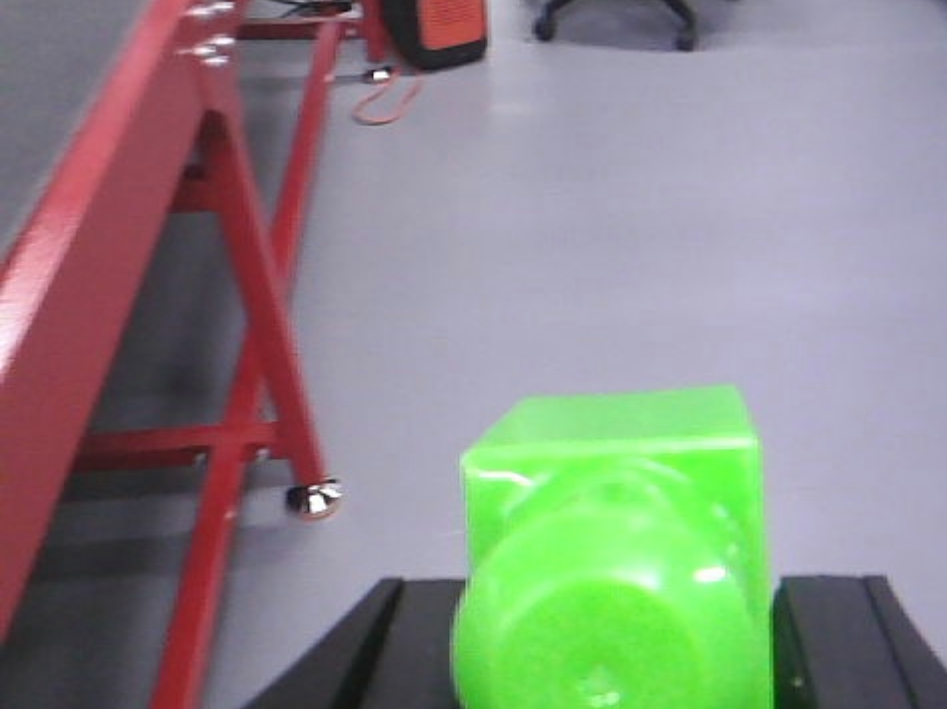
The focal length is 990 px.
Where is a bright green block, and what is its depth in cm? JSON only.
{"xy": [614, 656], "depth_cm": 8.7}
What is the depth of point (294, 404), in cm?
131.6
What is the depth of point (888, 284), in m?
1.91
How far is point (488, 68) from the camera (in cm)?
250.4
